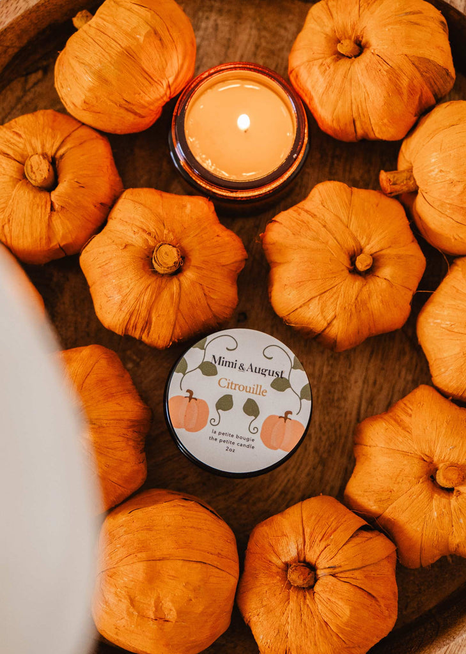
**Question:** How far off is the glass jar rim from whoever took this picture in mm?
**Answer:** The camera is 291 millimeters from the glass jar rim.

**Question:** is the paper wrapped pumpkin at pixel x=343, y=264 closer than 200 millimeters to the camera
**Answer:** nope

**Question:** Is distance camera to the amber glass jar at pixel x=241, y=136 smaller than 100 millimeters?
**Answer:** nope

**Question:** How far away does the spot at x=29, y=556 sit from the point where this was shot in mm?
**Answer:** The camera is 271 millimeters from the spot at x=29, y=556.

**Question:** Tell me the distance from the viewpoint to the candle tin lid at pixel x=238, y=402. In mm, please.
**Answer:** Depth: 289 millimeters.

